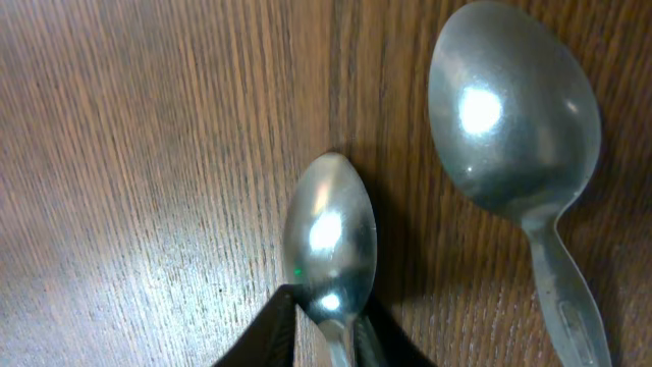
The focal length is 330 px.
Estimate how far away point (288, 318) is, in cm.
7.7
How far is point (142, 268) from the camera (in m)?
0.11
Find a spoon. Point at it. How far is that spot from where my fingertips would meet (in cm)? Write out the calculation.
Where the fingertips would meet: at (324, 301), depth ≈ 9.5 cm
Spoon: at (329, 233), depth ≈ 7.8 cm
Forward = object depth - fingertip depth = 7.8 - 9.5 = -1.7 cm
Right of the fingertips ≈ 0.1 cm
Down from the fingertips ≈ -2.2 cm
Distance = √(forward² + right² + down²) = √((-1.7)² + 0.1² + (-2.2)²) = 2.8 cm
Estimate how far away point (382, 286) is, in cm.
9.5
